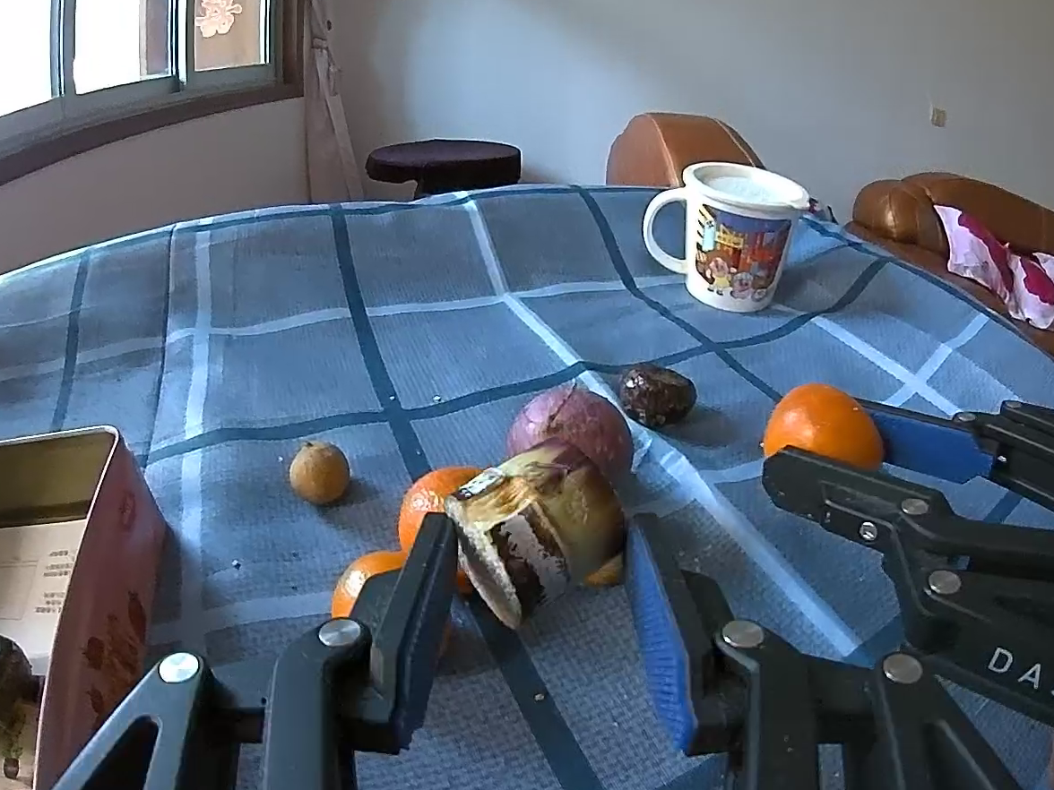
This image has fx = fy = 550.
Operator: Range to the blue-checked worktop, in millimetres? Tell me briefly.
Robot: Depth: 318 millimetres.
Operator: how far away is the small tan fruit seen at (x=320, y=472) from the camera in this shot
(in millimetres) Tell me briefly.
Robot: Somewhere near 205 millimetres.
Operator: I need to know which is nearer the camera, the open tin box or the dark wrinkled fruit seen at (x=656, y=396). Tell me briefly.
Robot: Should be the open tin box.
Operator: How far off is the small tan fruit seen at (x=320, y=472) from the cartoon mug seen at (x=737, y=248), in millimetres? Tell me briefly.
Robot: About 313 millimetres.
Operator: What is the distance between the camera and the cartoon mug, in millimetres? Answer in a sentence.
Robot: The cartoon mug sits about 370 millimetres away.
